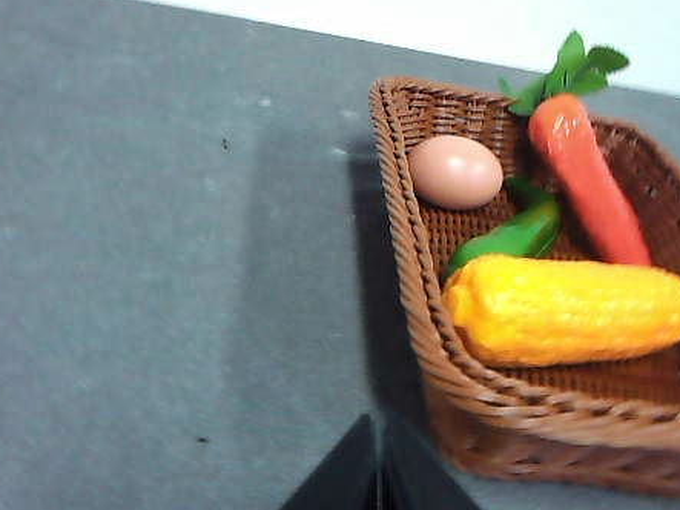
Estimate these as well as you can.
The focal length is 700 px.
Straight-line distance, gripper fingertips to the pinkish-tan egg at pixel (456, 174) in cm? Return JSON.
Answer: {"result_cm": 30.2}
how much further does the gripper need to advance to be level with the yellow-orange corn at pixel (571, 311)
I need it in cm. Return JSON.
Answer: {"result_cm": 16.3}
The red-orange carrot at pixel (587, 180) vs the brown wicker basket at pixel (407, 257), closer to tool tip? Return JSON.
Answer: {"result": "brown wicker basket"}
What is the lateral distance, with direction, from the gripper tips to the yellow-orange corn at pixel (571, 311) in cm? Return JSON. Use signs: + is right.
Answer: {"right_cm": 8.0}
